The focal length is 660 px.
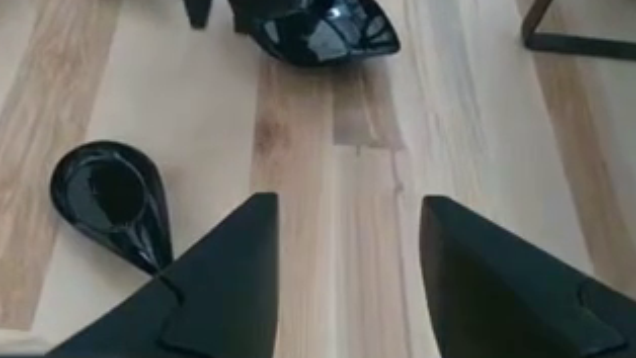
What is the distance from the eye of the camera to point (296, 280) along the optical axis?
1.024 ft

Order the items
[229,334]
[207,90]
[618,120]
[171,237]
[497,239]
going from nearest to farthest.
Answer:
[229,334] → [497,239] → [171,237] → [207,90] → [618,120]

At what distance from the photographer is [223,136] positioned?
35.0 cm

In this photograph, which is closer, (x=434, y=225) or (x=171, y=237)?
(x=434, y=225)

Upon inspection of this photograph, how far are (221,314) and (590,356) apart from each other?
3.5cm

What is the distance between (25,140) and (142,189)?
7.3cm

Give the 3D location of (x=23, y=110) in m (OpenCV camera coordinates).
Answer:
(-0.155, -0.036, 0.338)

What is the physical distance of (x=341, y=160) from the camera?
0.354m

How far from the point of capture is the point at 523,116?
1.292ft

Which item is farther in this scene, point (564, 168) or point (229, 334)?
point (564, 168)

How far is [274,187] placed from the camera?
33.8 centimetres

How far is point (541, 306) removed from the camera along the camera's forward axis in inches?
2.79

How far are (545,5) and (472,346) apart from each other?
1.179ft

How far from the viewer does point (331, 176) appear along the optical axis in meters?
0.348

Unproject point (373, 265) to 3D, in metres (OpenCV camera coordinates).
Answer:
(0.026, 0.041, 0.323)

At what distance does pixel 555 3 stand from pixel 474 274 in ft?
1.400

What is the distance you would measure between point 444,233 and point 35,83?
31.2 centimetres

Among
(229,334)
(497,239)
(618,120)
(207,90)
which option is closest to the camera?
(229,334)

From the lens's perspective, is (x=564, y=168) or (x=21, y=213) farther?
(x=564, y=168)

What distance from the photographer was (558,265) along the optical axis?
0.267ft

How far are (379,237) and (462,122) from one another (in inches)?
3.80

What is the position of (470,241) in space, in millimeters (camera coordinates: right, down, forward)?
(20, 8, 89)

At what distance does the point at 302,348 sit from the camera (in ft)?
0.966
